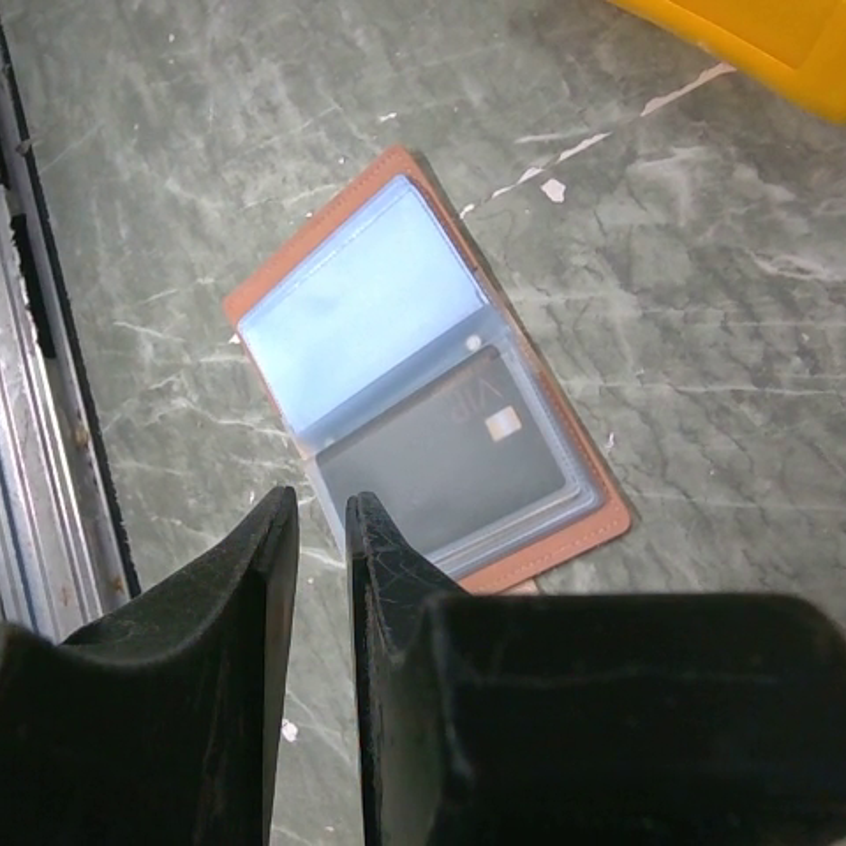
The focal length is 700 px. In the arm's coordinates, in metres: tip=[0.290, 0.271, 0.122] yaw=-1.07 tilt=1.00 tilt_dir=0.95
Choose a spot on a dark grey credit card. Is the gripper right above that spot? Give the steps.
Dark grey credit card: at (459, 459)
Going straight down, the gripper lands at: (504, 462)
Error right in the picture ~ -0.016 m
Error up in the picture ~ 0.000 m
Picture right, in the arm's axes = (cos(yaw), sin(yaw)) = (cos(-1.07), sin(-1.07)) = (0.480, -0.877)
Picture up, in the arm's axes = (-sin(yaw), cos(yaw)) = (0.877, 0.480)
Move = error right * picture right + error up * picture up = -0.016 * (0.480, -0.877) + 0.000 * (0.877, 0.480) = (-0.008, 0.014) m
New position = tip + move = (0.290, 0.271) + (-0.008, 0.014) = (0.282, 0.285) m
Distance to move = sqrt((-0.008)**2 + 0.014**2) = 0.016 m
Lined up (within 0.02 m)? 0.016 < 0.02, so yes
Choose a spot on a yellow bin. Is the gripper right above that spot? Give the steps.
Yellow bin: at (822, 51)
Going straight down, the gripper lands at: (504, 462)
Error right in the picture ~ 0.087 m
Error up in the picture ~ 0.101 m
Picture right, in the arm's axes = (cos(yaw), sin(yaw)) = (cos(-1.07), sin(-1.07)) = (0.480, -0.877)
Picture up, in the arm's axes = (-sin(yaw), cos(yaw)) = (0.877, 0.480)
Move = error right * picture right + error up * picture up = 0.087 * (0.480, -0.877) + 0.101 * (0.877, 0.480) = (0.130, -0.028) m
New position = tip + move = (0.290, 0.271) + (0.130, -0.028) = (0.420, 0.243) m
Distance to move = sqrt(0.130**2 + (-0.028)**2) = 0.133 m
Lined up (within 0.02 m)? 0.133 >= 0.02, so no
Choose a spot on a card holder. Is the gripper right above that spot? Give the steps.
Card holder: at (408, 383)
Going straight down, the gripper lands at: (504, 462)
Error right in the picture ~ -0.038 m
Error up in the picture ~ 0.026 m
Picture right, in the arm's axes = (cos(yaw), sin(yaw)) = (cos(-1.07), sin(-1.07)) = (0.480, -0.877)
Picture up, in the arm's axes = (-sin(yaw), cos(yaw)) = (0.877, 0.480)
Move = error right * picture right + error up * picture up = -0.038 * (0.480, -0.877) + 0.026 * (0.877, 0.480) = (0.005, 0.046) m
New position = tip + move = (0.290, 0.271) + (0.005, 0.046) = (0.295, 0.317) m
Distance to move = sqrt(0.005**2 + 0.046**2) = 0.046 m
Lined up (within 0.02 m)? 0.046 >= 0.02, so no
